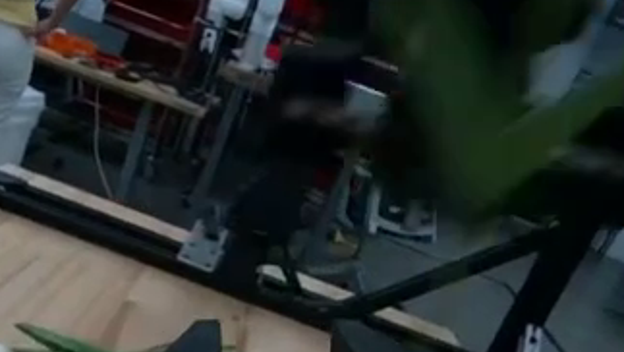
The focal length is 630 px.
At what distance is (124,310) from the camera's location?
649 mm

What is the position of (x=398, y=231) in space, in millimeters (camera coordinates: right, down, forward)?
(442, 295, 3358)

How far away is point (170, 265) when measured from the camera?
78.9 cm

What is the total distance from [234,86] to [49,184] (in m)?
1.916

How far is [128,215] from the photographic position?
2.938 feet

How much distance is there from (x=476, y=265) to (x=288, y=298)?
0.238 meters

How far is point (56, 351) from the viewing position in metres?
0.482

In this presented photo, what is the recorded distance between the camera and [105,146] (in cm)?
347.3

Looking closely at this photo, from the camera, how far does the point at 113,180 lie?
11.119 feet

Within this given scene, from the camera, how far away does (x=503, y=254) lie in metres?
0.805

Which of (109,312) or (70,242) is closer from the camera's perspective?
(109,312)

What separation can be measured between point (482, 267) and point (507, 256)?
33 mm

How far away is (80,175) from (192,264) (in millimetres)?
2759

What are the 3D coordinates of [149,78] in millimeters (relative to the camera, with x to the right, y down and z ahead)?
(-766, -456, 2918)

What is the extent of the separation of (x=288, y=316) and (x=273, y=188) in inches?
6.75

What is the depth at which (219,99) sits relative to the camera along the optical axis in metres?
2.977

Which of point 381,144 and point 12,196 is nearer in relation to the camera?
point 381,144

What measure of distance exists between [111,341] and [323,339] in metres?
0.298

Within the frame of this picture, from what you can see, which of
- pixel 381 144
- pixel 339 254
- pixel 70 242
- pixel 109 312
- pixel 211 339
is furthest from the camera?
pixel 339 254

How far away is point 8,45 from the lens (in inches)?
80.29

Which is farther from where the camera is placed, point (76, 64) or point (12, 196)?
point (76, 64)

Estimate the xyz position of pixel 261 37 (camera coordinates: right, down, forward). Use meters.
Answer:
(-0.219, -0.569, 2.669)

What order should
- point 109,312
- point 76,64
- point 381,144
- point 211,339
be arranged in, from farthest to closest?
point 76,64
point 109,312
point 381,144
point 211,339
